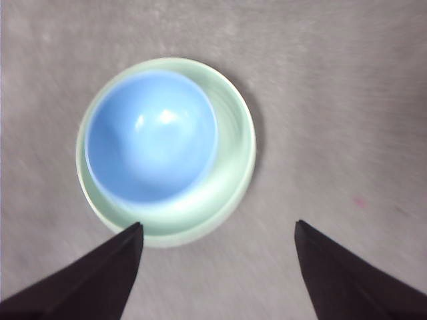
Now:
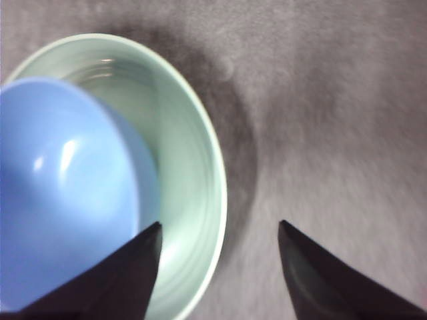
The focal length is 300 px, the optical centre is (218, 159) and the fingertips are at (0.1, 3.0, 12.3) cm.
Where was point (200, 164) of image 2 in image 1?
[232, 132]
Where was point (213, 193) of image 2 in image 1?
[240, 151]
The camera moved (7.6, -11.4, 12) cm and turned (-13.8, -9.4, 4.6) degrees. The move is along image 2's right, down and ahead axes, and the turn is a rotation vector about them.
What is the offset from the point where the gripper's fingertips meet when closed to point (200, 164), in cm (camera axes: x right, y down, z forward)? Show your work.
Match in image 1: (232, 132)
Lens distortion: small
With the camera's turn undone = (232, 132) rotated by (13.8, 9.4, -4.6) degrees = (279, 51)
Shift in y = 51 - 164 = -113 px
Pixels from centre = 51 - 159 = -108 px
Depth = (focal length * move down - pixels from centre * move ahead) / shift = (300 * (-11.4) - (-108) * 12) / (-113) = (-3420 - (-1296)) / (-113) = -2124 / (-113) = 18.8 cm
Right of the camera = (x - centre x) * depth / focal length = (200 - 218) * 18.8 / 300 = -1.1 cm
Down from the camera = (y - centre y) * depth / focal length = (164 - 159) * 18.8 / 300 = 0.3 cm
From the fingertips = (right, down, depth) - fingertips = (-1.1, 0.3, 18.8) - (0.1, 3.0, 12.3) = (-1.2, -2.7, 6.5) cm
Is that point where the fingertips would close? no
